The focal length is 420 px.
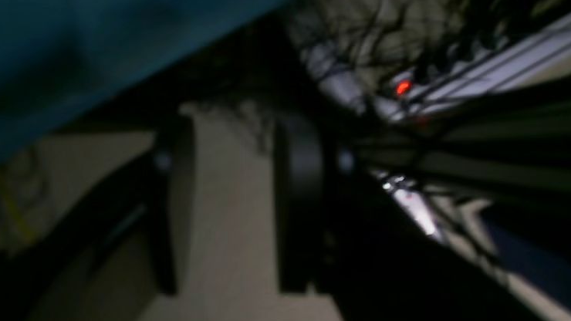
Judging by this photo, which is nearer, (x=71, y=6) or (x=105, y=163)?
(x=71, y=6)

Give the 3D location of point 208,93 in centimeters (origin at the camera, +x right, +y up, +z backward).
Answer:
(-15.4, 13.2, -82.8)

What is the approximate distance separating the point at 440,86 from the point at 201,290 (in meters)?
0.60

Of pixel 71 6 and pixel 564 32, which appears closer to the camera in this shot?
pixel 71 6

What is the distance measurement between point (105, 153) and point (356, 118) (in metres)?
0.51

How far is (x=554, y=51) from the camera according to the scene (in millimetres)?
707

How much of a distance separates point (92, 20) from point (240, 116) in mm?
719

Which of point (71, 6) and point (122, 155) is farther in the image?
point (122, 155)

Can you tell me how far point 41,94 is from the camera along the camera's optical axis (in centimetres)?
12.3

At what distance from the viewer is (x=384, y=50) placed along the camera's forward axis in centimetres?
75.7

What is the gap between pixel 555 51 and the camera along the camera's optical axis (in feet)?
2.32

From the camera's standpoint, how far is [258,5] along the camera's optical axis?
0.422 feet

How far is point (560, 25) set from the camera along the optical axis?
0.70 m

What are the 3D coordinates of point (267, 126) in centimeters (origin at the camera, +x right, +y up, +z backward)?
(-3.8, 6.5, -82.4)

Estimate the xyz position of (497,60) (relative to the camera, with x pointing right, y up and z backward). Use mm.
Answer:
(340, 161, -720)

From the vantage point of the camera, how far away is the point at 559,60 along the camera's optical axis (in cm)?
70.7

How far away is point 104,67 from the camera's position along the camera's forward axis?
0.12 metres

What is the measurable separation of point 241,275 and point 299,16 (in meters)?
0.50

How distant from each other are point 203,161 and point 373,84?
356mm

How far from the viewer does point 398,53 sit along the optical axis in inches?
29.72
